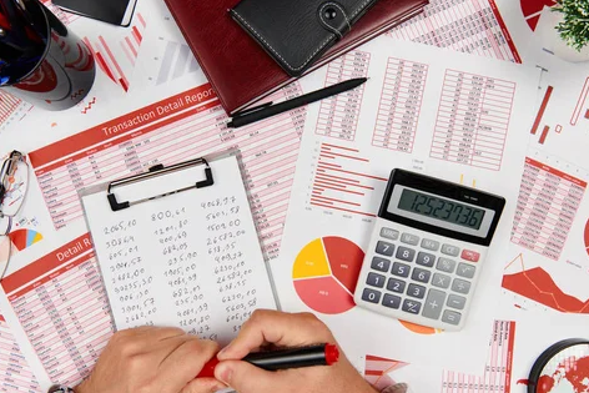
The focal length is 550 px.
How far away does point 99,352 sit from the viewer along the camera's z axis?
2.65ft

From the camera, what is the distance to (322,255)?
0.82m

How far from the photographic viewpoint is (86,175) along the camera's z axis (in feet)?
2.66

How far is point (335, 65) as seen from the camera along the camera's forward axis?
83 cm

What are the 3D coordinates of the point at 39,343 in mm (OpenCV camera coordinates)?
(-377, 217, 805)

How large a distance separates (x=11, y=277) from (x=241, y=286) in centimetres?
34

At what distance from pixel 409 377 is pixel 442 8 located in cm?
55

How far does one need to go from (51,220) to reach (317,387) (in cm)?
45

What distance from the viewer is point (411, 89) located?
2.71ft

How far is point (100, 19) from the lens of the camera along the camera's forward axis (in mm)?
814

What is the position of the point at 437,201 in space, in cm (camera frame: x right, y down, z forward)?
(20, 1, 78)

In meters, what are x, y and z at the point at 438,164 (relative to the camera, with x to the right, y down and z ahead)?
(0.21, -0.05, 0.82)

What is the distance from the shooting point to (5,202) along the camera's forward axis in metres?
0.81

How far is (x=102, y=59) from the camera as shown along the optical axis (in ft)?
2.69

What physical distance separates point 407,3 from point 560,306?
1.62 ft

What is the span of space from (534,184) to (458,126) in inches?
5.5

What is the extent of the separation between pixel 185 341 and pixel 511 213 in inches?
19.8

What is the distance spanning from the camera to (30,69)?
676mm
